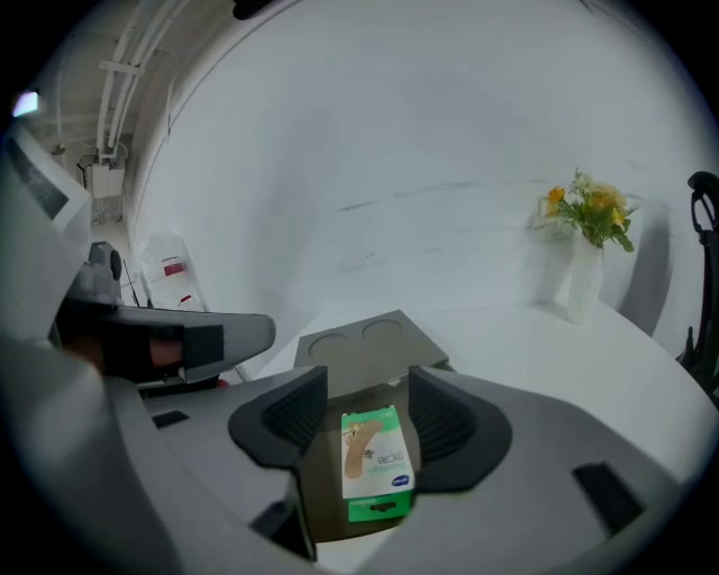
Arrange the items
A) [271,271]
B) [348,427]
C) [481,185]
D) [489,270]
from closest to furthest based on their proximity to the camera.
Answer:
[348,427], [481,185], [489,270], [271,271]

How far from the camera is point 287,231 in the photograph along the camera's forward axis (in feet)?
1.502

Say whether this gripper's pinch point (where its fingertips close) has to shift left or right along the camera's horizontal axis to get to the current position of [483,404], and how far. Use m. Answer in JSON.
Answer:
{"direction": "right", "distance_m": 0.051}

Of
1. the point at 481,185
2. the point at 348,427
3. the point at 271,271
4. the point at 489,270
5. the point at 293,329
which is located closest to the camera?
the point at 348,427

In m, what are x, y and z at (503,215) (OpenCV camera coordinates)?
(0.302, -0.157, 0.291)

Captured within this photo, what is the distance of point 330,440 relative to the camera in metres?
0.157

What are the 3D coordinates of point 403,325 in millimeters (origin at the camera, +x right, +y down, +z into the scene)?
(72, 69, 302)

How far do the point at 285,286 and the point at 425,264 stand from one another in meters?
0.429

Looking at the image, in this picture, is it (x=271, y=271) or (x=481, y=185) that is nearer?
(x=481, y=185)

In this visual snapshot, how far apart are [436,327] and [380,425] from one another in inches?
9.65

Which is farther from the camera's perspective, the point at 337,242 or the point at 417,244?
the point at 337,242

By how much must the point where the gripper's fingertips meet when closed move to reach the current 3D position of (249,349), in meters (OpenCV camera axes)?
(-0.075, -0.008, -0.002)

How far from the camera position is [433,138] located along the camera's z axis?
0.915 ft

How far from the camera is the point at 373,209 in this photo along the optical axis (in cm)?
37.1

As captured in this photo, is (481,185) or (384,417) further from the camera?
(481,185)

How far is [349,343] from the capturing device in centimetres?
28.2

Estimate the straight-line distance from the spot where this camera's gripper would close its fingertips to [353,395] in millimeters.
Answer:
145

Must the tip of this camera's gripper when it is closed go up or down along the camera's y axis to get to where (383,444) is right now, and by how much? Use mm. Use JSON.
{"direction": "down", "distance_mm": 110}

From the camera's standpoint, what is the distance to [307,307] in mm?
533

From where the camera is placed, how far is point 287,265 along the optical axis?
498 mm

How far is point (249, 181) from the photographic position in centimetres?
43.6

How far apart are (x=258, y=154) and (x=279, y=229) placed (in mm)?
257

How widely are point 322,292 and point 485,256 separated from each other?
17.16 inches

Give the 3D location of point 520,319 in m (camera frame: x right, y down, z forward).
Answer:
(0.344, 0.070, 0.293)

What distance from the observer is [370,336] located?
29.1 cm

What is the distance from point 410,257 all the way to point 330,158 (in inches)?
12.27

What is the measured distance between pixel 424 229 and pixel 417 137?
20.7 cm
